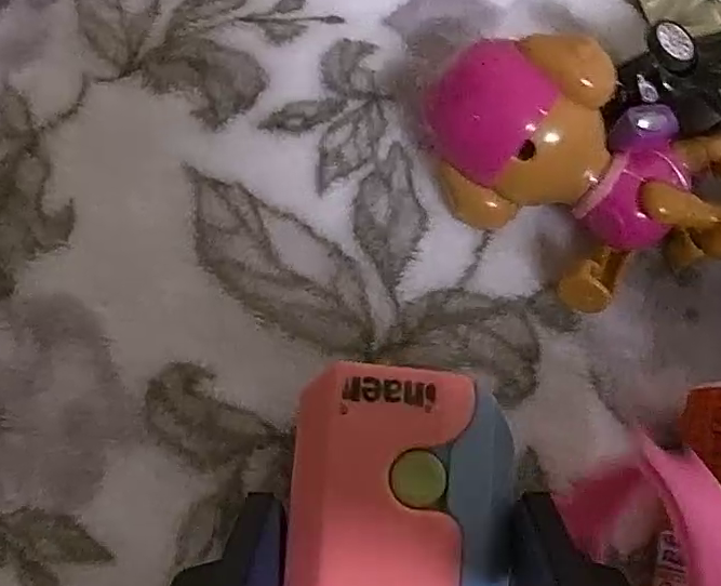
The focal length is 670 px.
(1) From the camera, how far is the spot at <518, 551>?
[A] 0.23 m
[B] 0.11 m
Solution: B
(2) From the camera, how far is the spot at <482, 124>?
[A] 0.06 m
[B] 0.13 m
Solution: B
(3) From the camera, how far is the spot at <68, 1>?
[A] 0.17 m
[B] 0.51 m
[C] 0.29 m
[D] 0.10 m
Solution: A
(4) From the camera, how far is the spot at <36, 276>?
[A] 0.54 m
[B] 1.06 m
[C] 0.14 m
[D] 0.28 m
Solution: C
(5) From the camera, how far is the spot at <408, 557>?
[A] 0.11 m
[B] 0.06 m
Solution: A
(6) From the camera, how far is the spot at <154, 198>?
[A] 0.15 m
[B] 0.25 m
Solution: A
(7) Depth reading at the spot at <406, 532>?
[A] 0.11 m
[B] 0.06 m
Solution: A
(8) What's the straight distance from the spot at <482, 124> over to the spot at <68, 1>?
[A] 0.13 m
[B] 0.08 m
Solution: A
